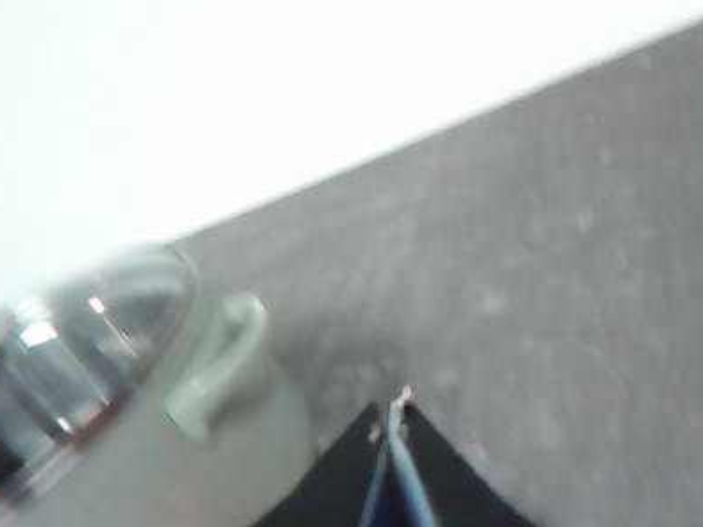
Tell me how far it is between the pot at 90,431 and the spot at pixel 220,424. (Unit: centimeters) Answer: 5.9 cm.
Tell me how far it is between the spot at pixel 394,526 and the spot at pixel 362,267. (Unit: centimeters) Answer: 54.4 cm.
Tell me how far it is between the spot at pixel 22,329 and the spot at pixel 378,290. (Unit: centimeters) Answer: 24.5 cm.
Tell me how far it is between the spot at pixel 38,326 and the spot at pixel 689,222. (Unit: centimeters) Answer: 39.3 cm.
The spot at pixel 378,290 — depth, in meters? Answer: 0.606 m.
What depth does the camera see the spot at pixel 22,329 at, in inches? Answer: 19.4 in.
